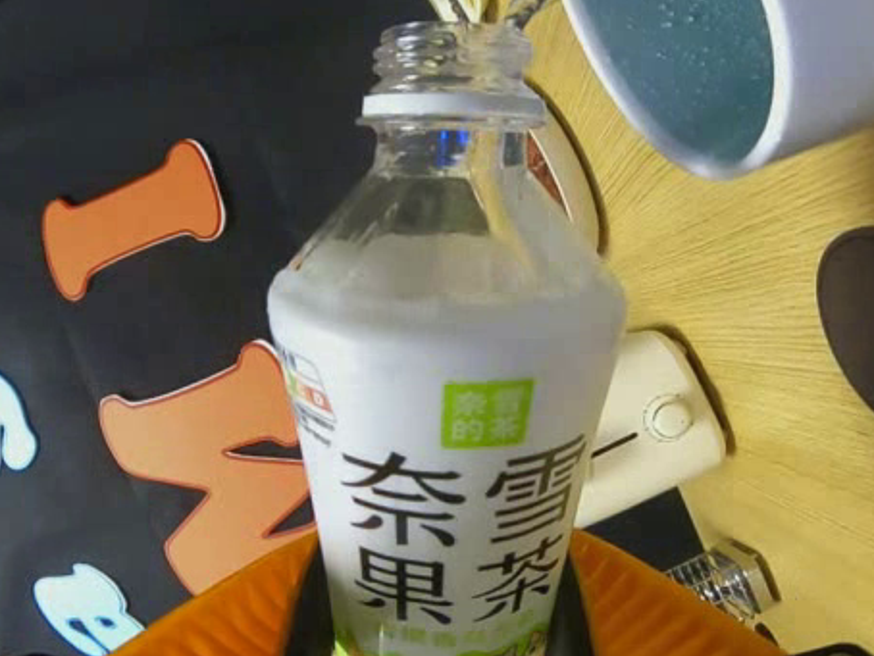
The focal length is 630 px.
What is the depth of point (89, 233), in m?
0.740
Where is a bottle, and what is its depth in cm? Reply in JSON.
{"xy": [447, 297], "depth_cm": 8.6}
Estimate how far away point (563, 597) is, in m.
0.115
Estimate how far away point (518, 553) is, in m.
0.100
